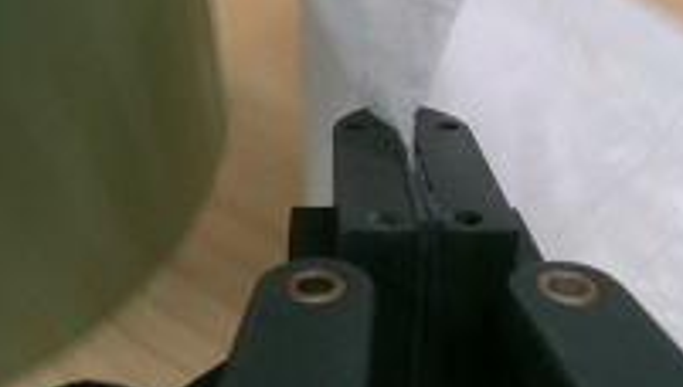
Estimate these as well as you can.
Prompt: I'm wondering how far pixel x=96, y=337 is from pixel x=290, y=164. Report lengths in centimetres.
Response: 6.6 cm.

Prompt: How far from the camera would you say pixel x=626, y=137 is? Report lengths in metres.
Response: 0.201 m.

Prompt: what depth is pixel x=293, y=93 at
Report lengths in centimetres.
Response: 21.8 cm.

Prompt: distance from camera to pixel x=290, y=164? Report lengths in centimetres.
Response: 20.3 cm.

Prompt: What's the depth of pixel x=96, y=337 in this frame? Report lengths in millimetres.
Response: 177 mm.

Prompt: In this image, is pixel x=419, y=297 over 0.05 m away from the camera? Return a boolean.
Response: True

